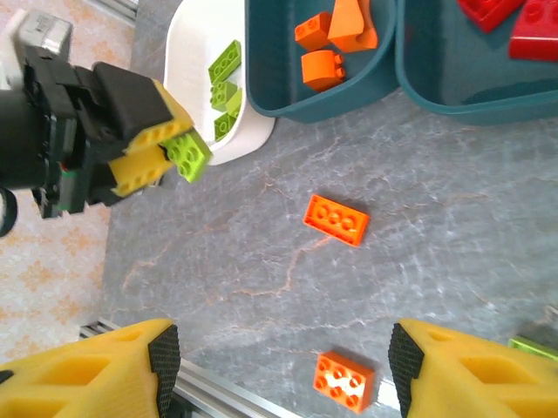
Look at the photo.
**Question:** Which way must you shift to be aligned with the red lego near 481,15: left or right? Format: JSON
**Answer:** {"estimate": "right"}

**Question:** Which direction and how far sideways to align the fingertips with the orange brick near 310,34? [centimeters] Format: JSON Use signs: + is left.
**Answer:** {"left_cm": -2.9}

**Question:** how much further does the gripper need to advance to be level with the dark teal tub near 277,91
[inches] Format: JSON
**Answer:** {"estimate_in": 13.3}

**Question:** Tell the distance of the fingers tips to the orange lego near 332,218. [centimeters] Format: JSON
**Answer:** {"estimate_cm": 24.8}

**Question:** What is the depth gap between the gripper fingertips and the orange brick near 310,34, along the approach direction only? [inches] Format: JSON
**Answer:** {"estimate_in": 13.1}

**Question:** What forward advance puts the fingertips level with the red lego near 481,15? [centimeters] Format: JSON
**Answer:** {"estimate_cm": 22.9}

